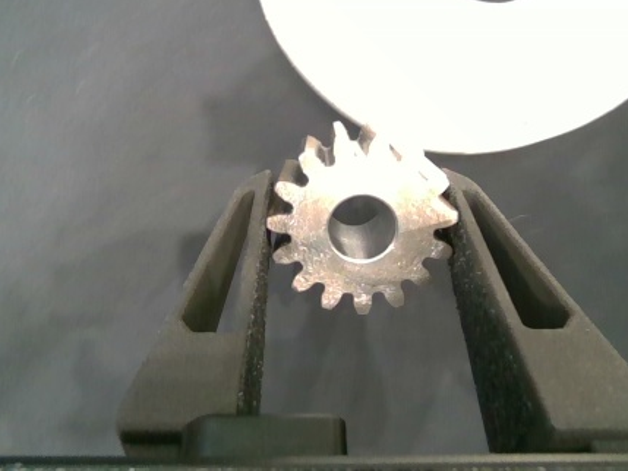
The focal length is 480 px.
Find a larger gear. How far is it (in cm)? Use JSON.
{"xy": [363, 186], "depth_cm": 9.7}
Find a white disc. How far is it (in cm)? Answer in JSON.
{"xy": [470, 75], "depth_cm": 14.9}
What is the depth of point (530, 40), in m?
0.147
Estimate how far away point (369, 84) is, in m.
0.150
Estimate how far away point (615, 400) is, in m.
0.064
